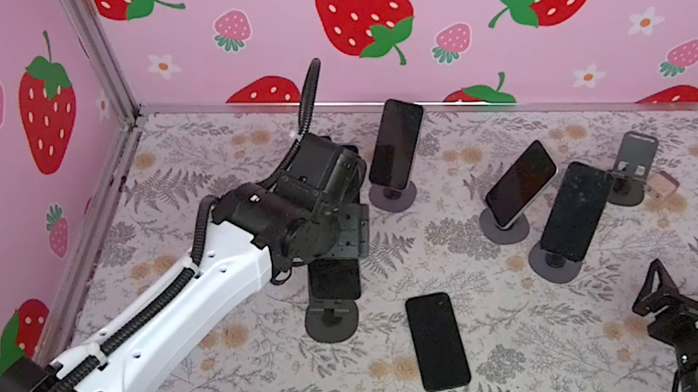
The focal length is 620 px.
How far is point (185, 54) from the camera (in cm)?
117.1
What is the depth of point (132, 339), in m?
0.457
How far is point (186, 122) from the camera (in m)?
1.209
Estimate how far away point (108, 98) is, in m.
1.206
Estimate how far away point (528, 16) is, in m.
1.118
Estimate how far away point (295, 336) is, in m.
0.934
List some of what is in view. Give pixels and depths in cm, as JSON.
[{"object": "black phone on right stand", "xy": [577, 207], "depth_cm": 93.8}, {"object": "grey centre phone stand", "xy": [501, 237], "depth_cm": 103.9}, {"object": "grey round right phone stand", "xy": [560, 270], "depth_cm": 100.3}, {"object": "grey back centre stand", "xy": [390, 198], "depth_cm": 110.1}, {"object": "black phone", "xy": [394, 152], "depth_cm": 113.3}]
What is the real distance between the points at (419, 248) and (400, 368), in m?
0.211
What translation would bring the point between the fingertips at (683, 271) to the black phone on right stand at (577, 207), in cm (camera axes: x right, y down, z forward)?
-11.3, -8.1, 10.0
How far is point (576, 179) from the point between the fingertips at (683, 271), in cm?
19.4
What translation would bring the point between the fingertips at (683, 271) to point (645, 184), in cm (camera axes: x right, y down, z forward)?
5.0, -11.2, 24.5
